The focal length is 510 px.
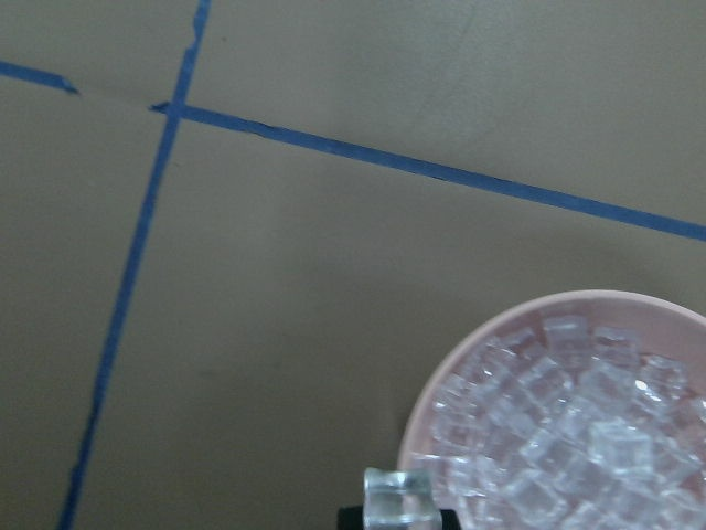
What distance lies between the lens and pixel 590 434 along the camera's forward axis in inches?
10.72

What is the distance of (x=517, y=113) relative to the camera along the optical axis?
355 millimetres

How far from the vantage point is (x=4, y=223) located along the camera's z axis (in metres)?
0.363

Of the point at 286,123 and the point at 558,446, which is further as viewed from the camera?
the point at 286,123

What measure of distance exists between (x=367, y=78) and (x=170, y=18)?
0.494 feet

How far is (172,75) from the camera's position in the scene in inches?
14.39

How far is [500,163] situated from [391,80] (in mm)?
97

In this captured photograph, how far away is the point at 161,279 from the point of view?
35.6 centimetres

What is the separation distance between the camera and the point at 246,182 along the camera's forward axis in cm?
35.9

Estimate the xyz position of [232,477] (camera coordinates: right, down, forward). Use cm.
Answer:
(-8.3, 14.5, 34.6)

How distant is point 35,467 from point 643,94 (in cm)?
49.4

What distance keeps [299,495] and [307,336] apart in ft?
0.348

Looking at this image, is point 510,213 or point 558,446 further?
point 510,213

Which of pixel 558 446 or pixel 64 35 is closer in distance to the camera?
pixel 558 446

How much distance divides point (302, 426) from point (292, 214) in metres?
0.145

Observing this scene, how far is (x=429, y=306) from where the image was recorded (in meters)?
0.348

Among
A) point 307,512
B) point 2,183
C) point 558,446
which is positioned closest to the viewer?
point 558,446

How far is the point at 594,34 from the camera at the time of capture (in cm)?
35.7

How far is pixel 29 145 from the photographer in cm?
36.6

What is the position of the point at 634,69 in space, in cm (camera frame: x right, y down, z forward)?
(19.5, -13.5, 35.5)

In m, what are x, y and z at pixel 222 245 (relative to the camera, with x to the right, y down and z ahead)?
(-0.092, -0.012, 0.356)

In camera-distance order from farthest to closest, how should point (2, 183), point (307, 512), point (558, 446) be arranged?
point (2, 183)
point (307, 512)
point (558, 446)

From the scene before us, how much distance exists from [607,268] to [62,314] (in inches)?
14.87
